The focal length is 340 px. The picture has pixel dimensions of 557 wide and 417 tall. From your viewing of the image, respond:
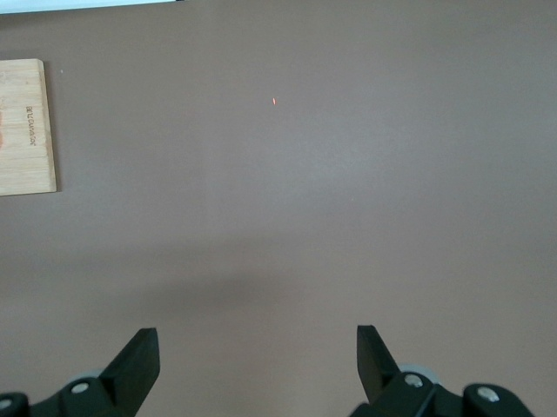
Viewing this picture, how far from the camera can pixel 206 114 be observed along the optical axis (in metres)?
0.619

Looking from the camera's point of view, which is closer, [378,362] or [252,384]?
[378,362]

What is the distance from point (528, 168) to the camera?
0.622 metres

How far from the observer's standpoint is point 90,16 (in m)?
0.613

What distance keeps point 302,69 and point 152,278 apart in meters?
0.479

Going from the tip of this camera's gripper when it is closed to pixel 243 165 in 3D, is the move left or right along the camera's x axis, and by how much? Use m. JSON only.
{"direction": "left", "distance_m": 0.058}

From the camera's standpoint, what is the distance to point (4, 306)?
63.2 cm

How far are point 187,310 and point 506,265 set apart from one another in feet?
1.988

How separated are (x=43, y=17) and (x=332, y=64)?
1.764ft

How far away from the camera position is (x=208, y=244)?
62.8 centimetres

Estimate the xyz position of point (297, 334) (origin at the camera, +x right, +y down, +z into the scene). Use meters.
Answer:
(0.031, 0.236, 0.634)

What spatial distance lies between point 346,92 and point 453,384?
58.9 cm

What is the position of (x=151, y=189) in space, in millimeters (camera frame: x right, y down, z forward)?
(-239, -37, 625)

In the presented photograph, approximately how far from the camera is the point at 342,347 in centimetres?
63.5

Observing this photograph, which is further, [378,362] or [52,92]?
[52,92]

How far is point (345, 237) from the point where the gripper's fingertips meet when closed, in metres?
0.482

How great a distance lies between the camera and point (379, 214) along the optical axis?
0.626 meters

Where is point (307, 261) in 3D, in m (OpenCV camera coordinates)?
(0.050, 0.097, 0.629)

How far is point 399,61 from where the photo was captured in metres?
0.615

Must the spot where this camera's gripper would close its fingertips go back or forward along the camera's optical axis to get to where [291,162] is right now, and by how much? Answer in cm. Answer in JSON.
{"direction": "forward", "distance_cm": 45.9}

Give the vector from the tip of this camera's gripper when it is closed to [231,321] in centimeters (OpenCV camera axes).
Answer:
(-8.1, 15.0, 46.9)

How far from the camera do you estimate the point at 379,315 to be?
63.2 centimetres

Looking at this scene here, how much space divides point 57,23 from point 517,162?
0.889m

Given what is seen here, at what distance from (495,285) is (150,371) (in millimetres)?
676

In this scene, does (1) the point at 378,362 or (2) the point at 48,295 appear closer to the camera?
(1) the point at 378,362
